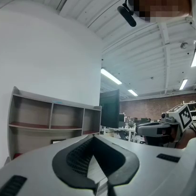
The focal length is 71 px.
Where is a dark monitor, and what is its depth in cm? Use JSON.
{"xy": [109, 107], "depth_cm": 132.6}
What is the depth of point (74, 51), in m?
0.877
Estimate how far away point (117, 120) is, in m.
1.152
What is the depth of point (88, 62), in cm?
101.6
